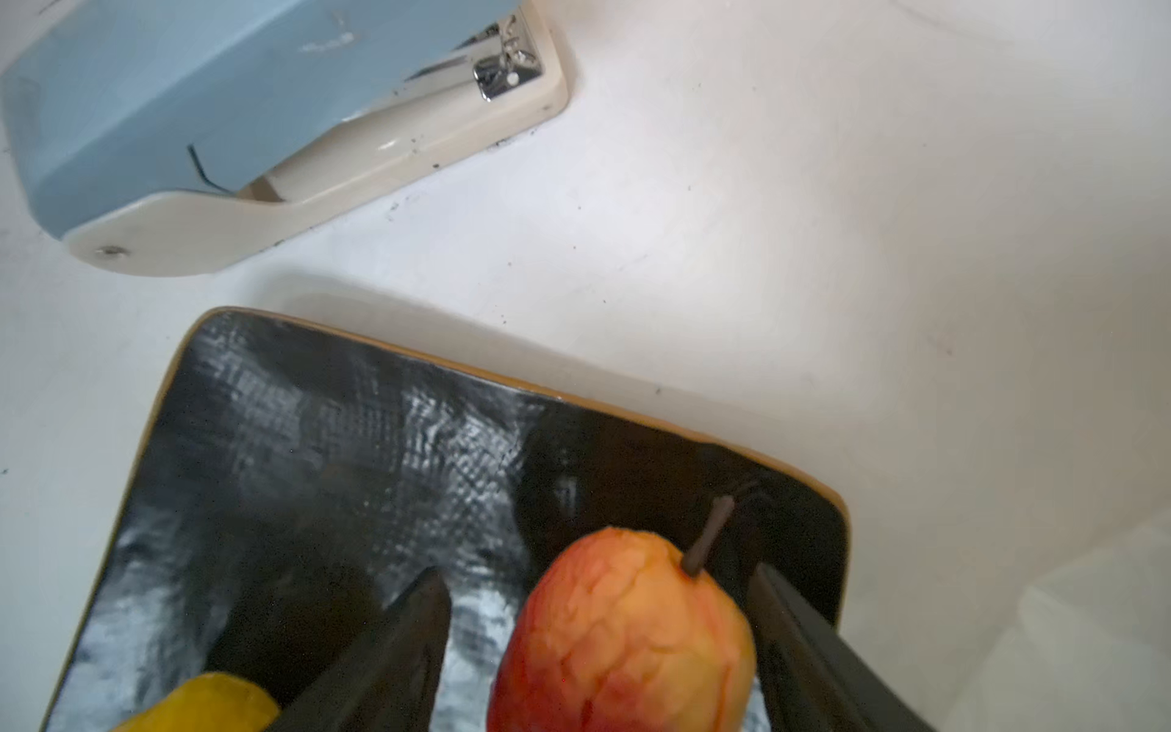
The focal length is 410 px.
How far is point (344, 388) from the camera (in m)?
0.12
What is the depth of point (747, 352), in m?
0.14
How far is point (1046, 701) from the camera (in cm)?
12.5
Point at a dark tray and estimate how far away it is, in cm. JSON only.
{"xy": [343, 463], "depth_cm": 12.1}
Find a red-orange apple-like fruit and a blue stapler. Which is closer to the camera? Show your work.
Red-orange apple-like fruit: at (632, 654), depth ≈ 7.6 cm
Blue stapler: at (209, 123), depth ≈ 10.0 cm
Compare the depths: 7.6 < 10.0
Closer to the camera: red-orange apple-like fruit
